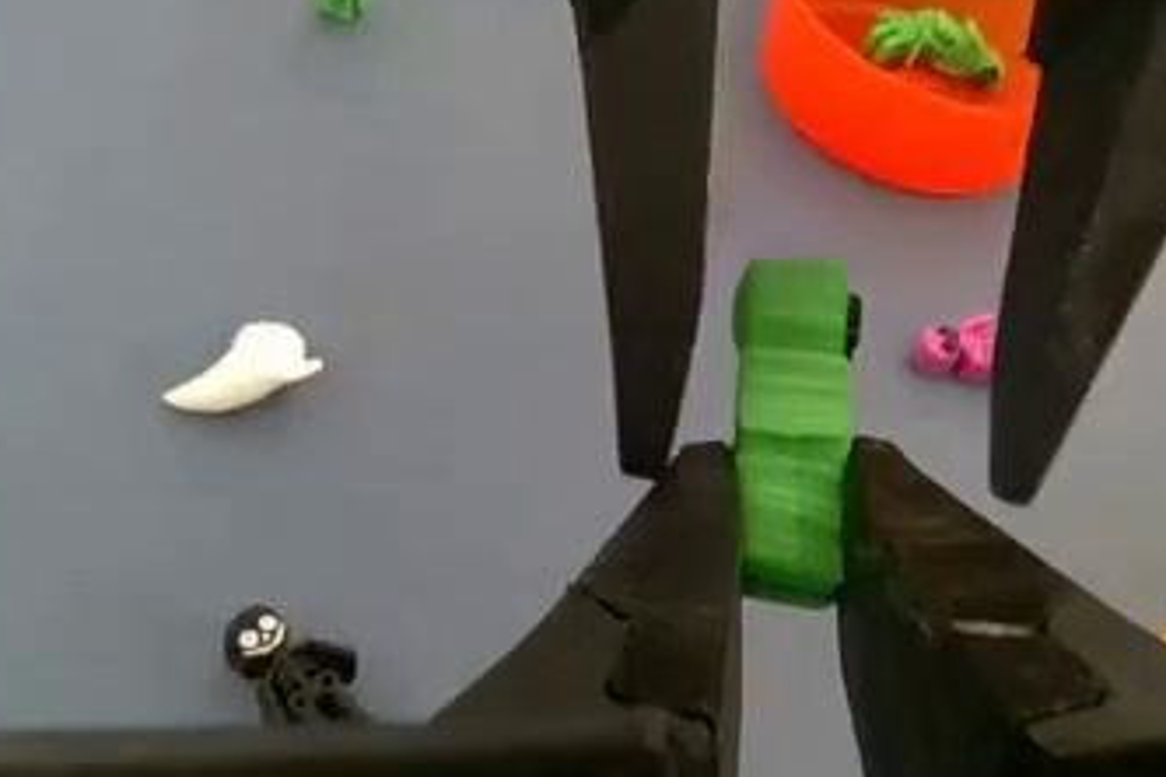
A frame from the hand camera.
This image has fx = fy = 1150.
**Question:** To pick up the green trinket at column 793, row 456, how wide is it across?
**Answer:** roughly 1.0 centimetres

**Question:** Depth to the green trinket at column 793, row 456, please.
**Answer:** roughly 10.2 centimetres

